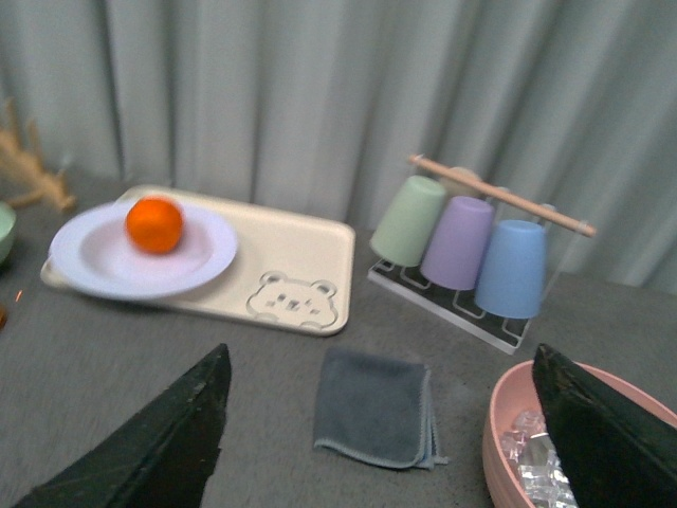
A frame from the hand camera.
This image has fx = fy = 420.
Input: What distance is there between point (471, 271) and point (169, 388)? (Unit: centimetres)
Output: Between point (471, 271) and point (169, 388), the distance is 50.8 centimetres.
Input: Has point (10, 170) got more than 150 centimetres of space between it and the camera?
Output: no
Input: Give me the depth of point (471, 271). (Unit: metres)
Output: Seen from the camera, point (471, 271) lies at a depth of 0.548 metres.
